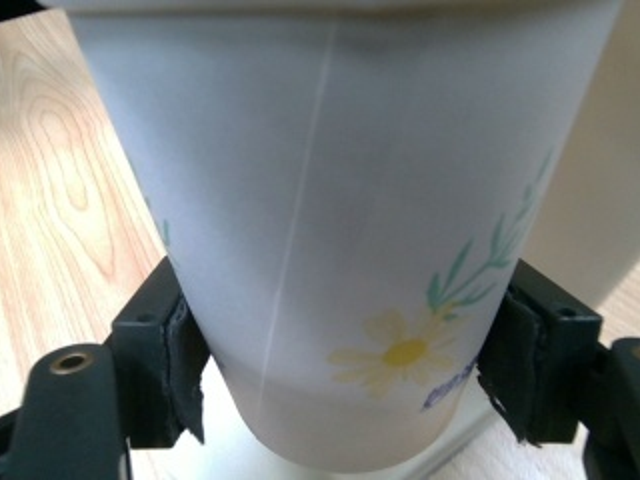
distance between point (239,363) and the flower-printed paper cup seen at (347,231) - 34 mm
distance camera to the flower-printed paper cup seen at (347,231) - 43 mm
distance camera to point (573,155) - 93 mm
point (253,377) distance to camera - 68 mm
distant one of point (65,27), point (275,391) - point (65,27)
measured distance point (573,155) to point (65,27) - 384 mm
